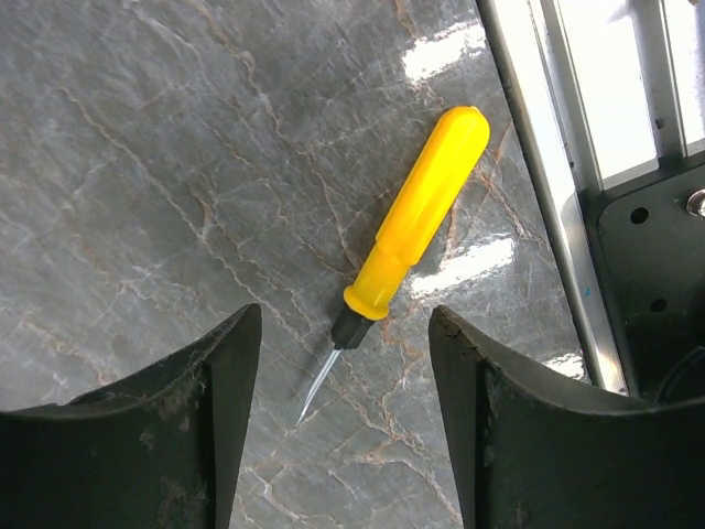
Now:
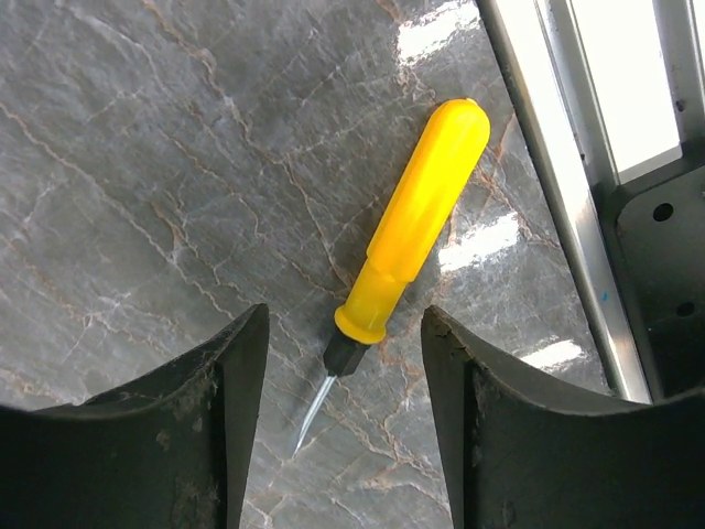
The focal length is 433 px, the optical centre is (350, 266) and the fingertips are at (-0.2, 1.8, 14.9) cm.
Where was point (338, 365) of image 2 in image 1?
[344, 338]
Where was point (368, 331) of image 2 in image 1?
[373, 307]
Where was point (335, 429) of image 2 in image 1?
[336, 403]
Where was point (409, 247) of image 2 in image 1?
[413, 234]
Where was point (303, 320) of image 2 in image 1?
[314, 297]
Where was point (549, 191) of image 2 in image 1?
[540, 192]
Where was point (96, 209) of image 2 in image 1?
[138, 186]
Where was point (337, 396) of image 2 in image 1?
[340, 371]
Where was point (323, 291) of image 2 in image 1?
[334, 272]
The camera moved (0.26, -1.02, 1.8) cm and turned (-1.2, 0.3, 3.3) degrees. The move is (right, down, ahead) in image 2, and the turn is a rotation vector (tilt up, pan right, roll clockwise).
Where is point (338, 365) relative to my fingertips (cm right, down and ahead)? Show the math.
Match in image 1: (344, 338)
Lens distortion: small
With the camera's turn undone = (344, 338) rotated by (1.2, -0.3, -3.3) degrees = (346, 329)
Disparity in y = 329 - 365 = -36 px
Pixels from centre = 329 - 266 = 63 px
Depth = (focal length · move down - pixels from centre · move ahead) / disparity = (433 · (-1.02) - 63 · 1.8) / (-36) = (-441.66 - 113.4) / (-36) = -555.06 / (-36) = 15.4 cm
Right of the camera = (x - centre x) · depth / focal length = (338 - 350) · 15.4 / 433 = -0.4 cm
Down from the camera = (y - centre y) · depth / focal length = (365 - 266) · 15.4 / 433 = 3.5 cm
Offset = (right, down, depth) - fingertips = (-0.4, 3.5, 15.4) - (-0.2, 1.8, 14.9) = (-0.2, 1.7, 0.5) cm
Would the fingertips close on that exact spot? maybe
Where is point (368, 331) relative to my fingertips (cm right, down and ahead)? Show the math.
Match in image 1: (373, 307)
Lens distortion: small
With the camera's turn undone = (373, 307) rotated by (1.2, -0.3, -3.3) degrees = (373, 297)
Disparity in y = 297 - 331 = -34 px
Pixels from centre = 297 - 266 = 31 px
Depth = (focal length · move down - pixels from centre · move ahead) / disparity = (433 · (-1.02) - 31 · 1.8) / (-34) = (-441.66 - 55.8) / (-34) = -497.46 / (-34) = 14.6 cm
Right of the camera = (x - centre x) · depth / focal length = (368 - 350) · 14.6 / 433 = 0.6 cm
Down from the camera = (y - centre y) · depth / focal length = (331 - 266) · 14.6 / 433 = 2.2 cm
Offset = (right, down, depth) - fingertips = (0.6, 2.2, 14.6) - (-0.2, 1.8, 14.9) = (0.8, 0.4, -0.3) cm
Would the fingertips close on that exact spot? yes
